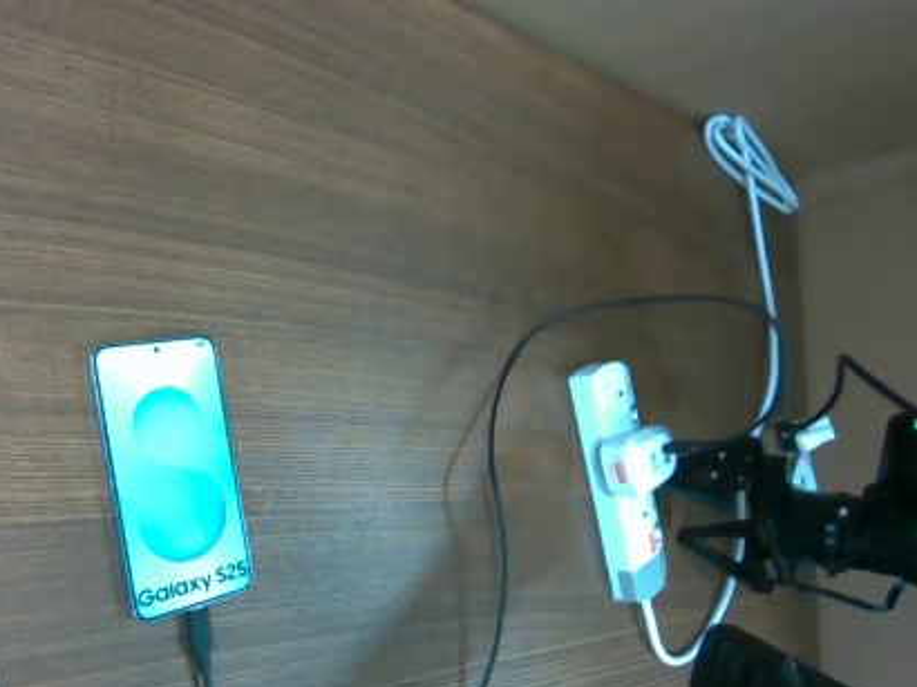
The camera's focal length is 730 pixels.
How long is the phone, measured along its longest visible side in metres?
That's around 0.14 m.
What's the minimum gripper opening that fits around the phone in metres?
Around 0.07 m, I'd say.
